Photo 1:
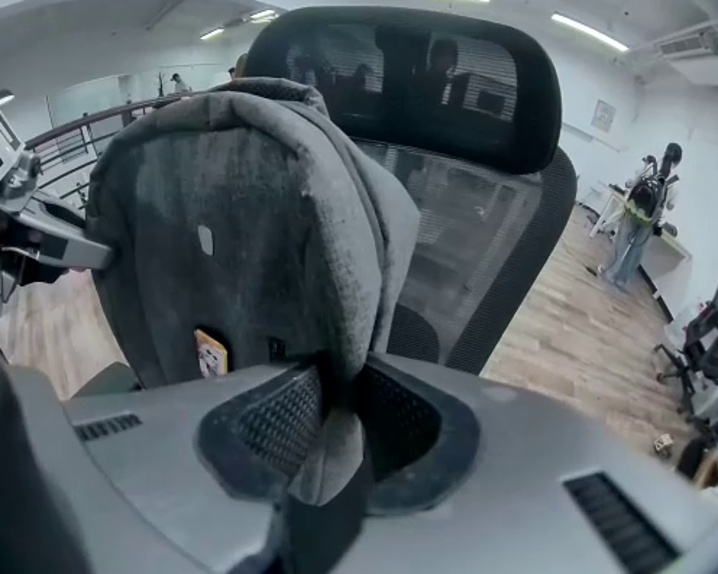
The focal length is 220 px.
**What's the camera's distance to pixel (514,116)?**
approx. 6.4 inches

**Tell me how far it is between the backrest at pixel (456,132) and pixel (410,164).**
approx. 2.6 inches

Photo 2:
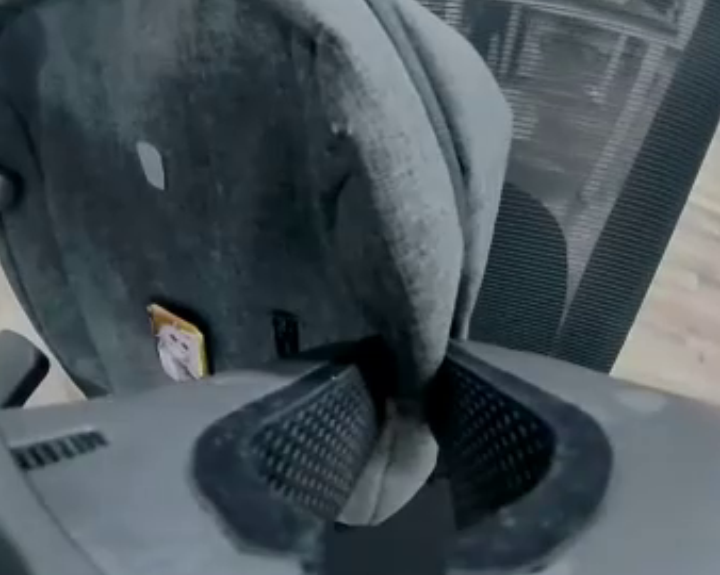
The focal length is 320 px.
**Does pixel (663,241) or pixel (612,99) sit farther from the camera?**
pixel (663,241)

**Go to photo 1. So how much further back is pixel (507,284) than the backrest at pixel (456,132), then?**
approx. 3.6 inches

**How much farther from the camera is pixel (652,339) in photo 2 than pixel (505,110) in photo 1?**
28.7 inches

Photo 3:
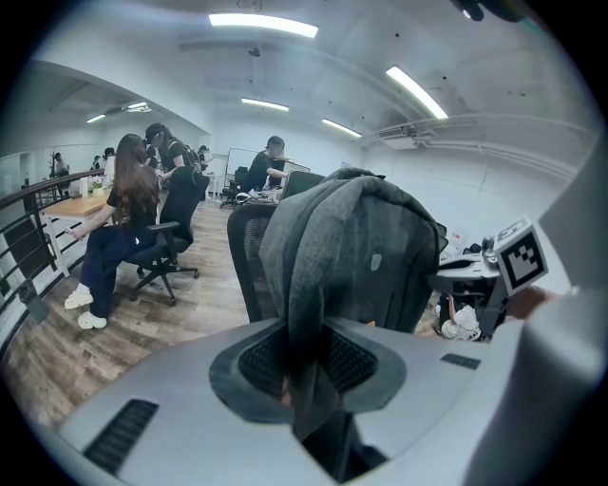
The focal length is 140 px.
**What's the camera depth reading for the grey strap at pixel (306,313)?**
approx. 3.7 inches

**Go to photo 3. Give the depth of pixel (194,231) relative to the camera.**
approx. 81.9 inches

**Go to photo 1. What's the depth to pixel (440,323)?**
approx. 12.8 inches

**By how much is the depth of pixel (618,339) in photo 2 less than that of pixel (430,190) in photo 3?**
99.2 inches

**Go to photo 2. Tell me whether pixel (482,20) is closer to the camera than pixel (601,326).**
yes

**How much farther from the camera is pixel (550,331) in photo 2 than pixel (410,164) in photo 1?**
1.6 inches

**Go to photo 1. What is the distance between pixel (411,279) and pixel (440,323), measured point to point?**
approx. 3.4 inches

